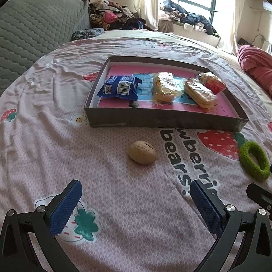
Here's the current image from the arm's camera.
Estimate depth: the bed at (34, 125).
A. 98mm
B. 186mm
B

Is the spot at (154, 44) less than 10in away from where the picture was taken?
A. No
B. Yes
A

